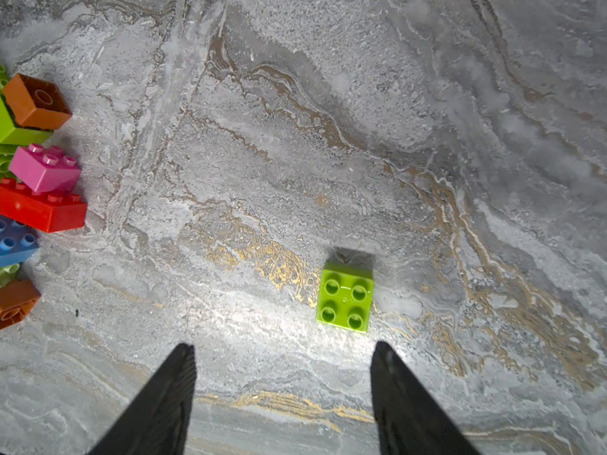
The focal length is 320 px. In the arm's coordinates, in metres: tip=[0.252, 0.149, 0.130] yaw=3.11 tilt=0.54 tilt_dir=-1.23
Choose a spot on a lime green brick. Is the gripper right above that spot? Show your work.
Lime green brick: at (346, 285)
Where the gripper would land: (321, 276)
Error right in the picture ≈ 0.015 m
Error up in the picture ≈ -0.005 m
Picture right, in the arm's axes = (cos(yaw), sin(yaw)) = (cos(3.11), sin(3.11)) = (-1.000, 0.032)
Picture up, in the arm's axes = (-sin(yaw), cos(yaw)) = (-0.032, -1.000)
Move = error right * picture right + error up * picture up = 0.015 * (-1.000, 0.032) + (-0.005) * (-0.032, -1.000) = (-0.015, 0.005) m
Goal = tip + move = (0.252, 0.149) + (-0.015, 0.005) = (0.237, 0.154) m
Distance to move = sqrt((-0.015)^2 + 0.005^2) = 0.016 m
Lined up (within 0.02 m)? 0.016 < 0.02, so yes
